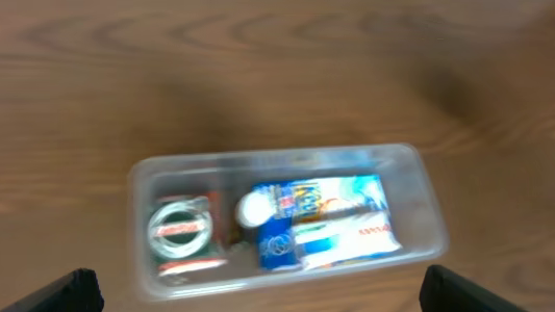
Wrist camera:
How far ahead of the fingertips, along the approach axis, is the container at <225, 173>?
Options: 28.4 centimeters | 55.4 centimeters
28.4 centimeters

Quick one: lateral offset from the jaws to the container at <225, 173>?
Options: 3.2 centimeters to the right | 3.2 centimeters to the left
3.2 centimeters to the left

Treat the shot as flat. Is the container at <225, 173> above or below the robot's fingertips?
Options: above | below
above

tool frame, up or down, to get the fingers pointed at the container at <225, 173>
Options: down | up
down

